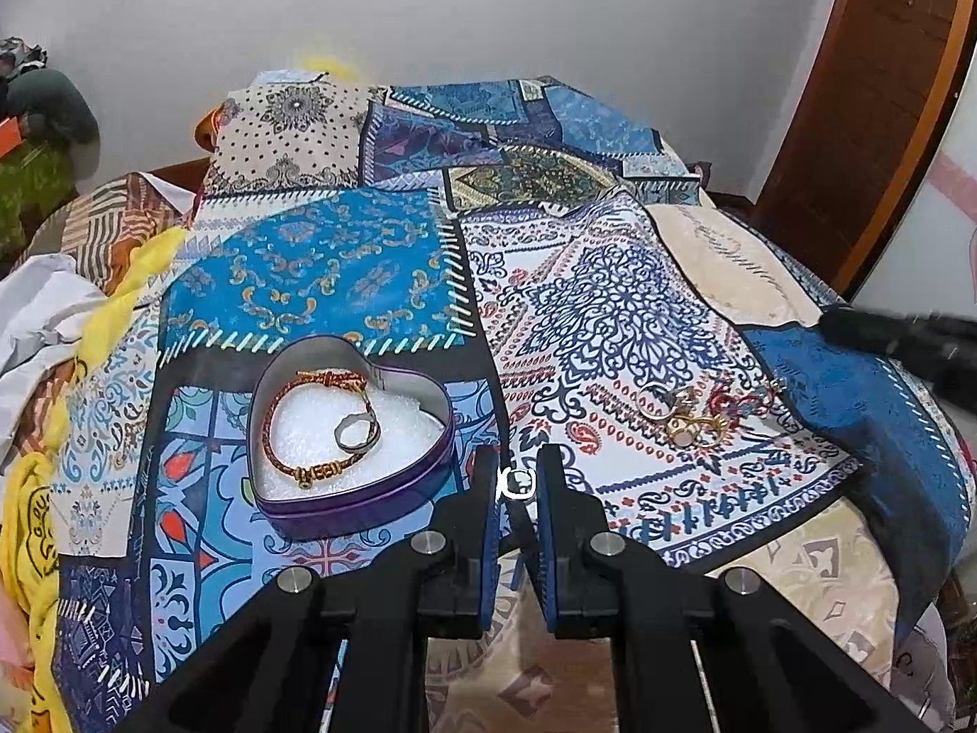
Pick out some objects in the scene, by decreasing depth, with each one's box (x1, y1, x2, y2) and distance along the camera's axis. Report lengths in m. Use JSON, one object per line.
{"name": "gold beaded jewelry", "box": [261, 370, 380, 489], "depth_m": 0.208}
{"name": "purple heart-shaped box", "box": [248, 335, 455, 540], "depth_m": 0.173}

